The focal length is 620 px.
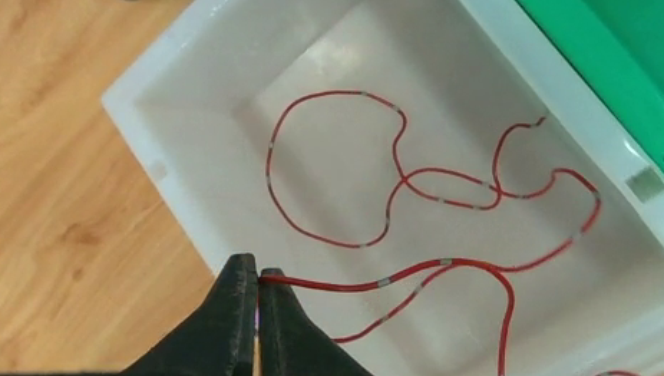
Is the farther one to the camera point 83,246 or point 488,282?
point 83,246

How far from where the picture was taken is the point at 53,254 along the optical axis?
32.0cm

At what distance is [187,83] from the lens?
217 mm

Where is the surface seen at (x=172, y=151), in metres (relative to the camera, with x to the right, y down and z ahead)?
(-0.055, -0.013, 0.208)

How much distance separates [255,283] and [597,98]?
99 mm

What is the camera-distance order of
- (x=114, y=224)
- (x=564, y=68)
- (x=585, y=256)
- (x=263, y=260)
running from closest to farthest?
(x=564, y=68)
(x=263, y=260)
(x=585, y=256)
(x=114, y=224)

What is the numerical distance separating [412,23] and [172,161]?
0.112 m

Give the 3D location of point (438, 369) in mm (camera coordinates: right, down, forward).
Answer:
(42, 73, 254)

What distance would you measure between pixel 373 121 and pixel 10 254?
0.719 ft

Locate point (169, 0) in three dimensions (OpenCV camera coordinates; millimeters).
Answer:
(-77, -89, 289)

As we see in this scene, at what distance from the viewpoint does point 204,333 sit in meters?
0.095

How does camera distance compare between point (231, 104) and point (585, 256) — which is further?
point (231, 104)

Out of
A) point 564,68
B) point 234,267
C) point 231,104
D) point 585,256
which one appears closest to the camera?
point 234,267

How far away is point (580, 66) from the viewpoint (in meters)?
0.162

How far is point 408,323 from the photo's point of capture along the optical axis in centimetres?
25.7

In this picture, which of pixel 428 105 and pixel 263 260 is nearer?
pixel 263 260

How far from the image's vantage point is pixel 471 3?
170 mm

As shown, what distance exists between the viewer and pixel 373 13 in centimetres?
25.5

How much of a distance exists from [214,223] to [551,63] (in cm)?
10.9

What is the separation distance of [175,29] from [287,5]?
0.134ft

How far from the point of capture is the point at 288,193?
26.1cm

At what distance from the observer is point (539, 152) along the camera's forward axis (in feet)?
0.787

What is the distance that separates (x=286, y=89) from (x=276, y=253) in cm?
8.2
